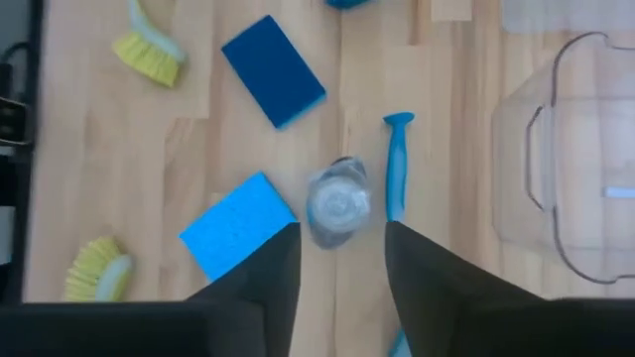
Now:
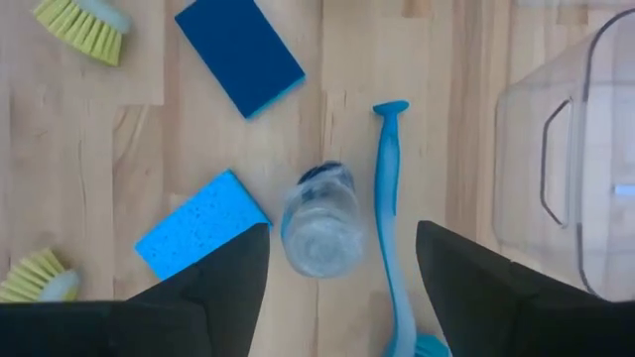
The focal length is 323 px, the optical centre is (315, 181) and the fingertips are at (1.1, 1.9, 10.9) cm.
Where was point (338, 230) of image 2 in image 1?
[352, 191]
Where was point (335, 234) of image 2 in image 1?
[349, 193]
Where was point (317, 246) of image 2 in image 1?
[334, 202]
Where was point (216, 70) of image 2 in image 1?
[253, 90]
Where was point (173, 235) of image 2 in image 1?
[212, 226]
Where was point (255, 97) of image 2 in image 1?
[284, 111]
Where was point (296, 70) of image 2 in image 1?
[318, 89]
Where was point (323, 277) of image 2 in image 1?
[340, 235]
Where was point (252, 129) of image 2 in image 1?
[281, 138]
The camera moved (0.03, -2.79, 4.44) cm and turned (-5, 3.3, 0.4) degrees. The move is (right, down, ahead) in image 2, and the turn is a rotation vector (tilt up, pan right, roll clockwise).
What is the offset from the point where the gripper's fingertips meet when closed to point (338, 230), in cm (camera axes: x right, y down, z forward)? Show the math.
In image 1: (352, 191)
Lens distortion: small
Without the rotation = (352, 191) rotated by (5, -3.3, -0.4) degrees = (333, 163)
Shift in y = 163 - 230 = -67 px
Pixels from centre = 163 - 181 = -18 px
Depth = (focal length * move down - pixels from centre * move ahead) / shift = (323 * (-2.79) - (-18) * 4.44) / (-67) = (-901.17 - (-79.92)) / (-67) = -821.25 / (-67) = 12.3 cm
Right of the camera = (x - centre x) * depth / focal length = (338 - 315) * 12.3 / 323 = 0.9 cm
Down from the camera = (y - centre y) * depth / focal length = (230 - 181) * 12.3 / 323 = 1.9 cm
From the fingertips = (right, down, depth) - fingertips = (0.9, 1.9, 12.3) - (1.1, 1.9, 10.9) = (-0.2, 0.0, 1.4) cm
Between the fingers? maybe
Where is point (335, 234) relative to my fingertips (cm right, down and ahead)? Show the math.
In image 1: (349, 193)
Lens distortion: small
Without the rotation = (349, 193) rotated by (5, -3.3, -0.4) degrees = (330, 165)
Shift in y = 165 - 234 = -69 px
Pixels from centre = 165 - 181 = -16 px
Depth = (focal length * move down - pixels from centre * move ahead) / shift = (323 * (-2.79) - (-16) * 4.44) / (-69) = (-901.17 - (-71.04)) / (-69) = -830.13 / (-69) = 12.0 cm
Right of the camera = (x - centre x) * depth / focal length = (335 - 315) * 12.0 / 323 = 0.7 cm
Down from the camera = (y - centre y) * depth / focal length = (234 - 181) * 12.0 / 323 = 2.0 cm
From the fingertips = (right, down, depth) - fingertips = (0.7, 2.0, 12.0) - (1.1, 1.9, 10.9) = (-0.4, 0.1, 1.1) cm
Between the fingers? maybe
